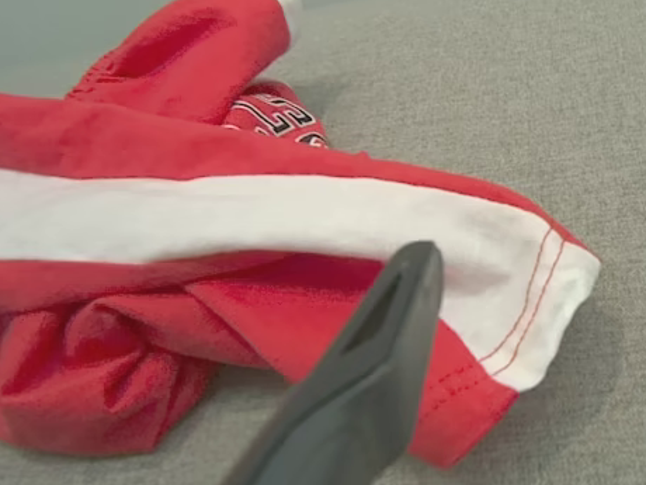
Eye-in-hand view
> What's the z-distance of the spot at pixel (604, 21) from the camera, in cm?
30.5
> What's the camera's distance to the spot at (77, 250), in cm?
21.0
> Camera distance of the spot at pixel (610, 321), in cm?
18.4
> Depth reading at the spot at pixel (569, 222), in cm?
21.4
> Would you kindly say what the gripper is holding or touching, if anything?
The gripper doesn't appear to be grasping anything, though its tip is over the fabric and may be touching it.
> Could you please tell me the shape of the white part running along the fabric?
A long, wide stripe
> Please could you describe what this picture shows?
A dark gripper finger reaches over crumpled red and white clothing with some black and white lettering, lying on a grey textured surface.
